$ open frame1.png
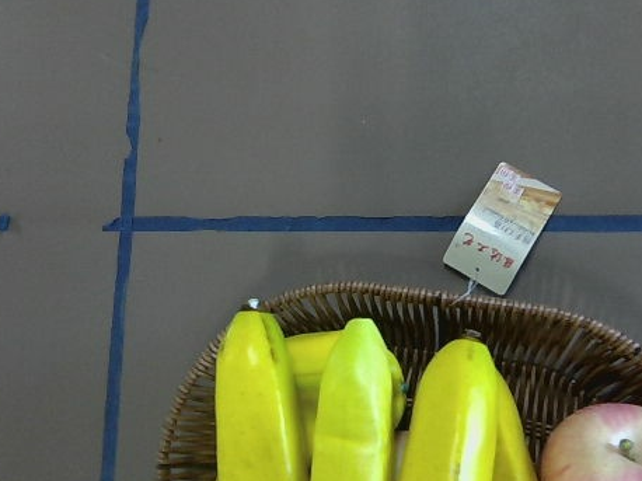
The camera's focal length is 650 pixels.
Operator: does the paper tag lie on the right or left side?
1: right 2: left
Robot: 1: right
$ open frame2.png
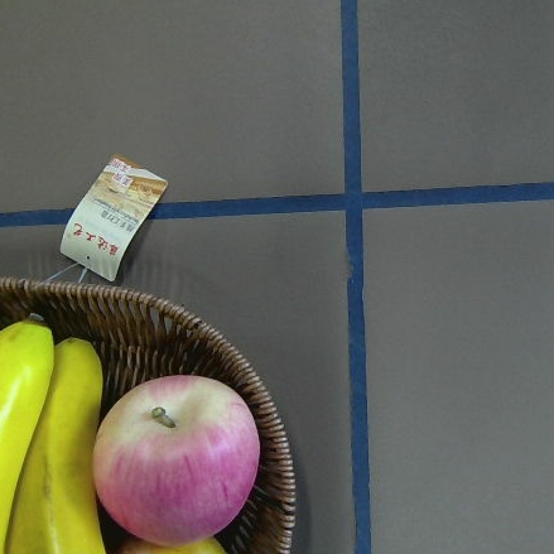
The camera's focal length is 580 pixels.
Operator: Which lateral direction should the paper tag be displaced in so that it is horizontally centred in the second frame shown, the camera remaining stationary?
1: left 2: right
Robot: 2: right
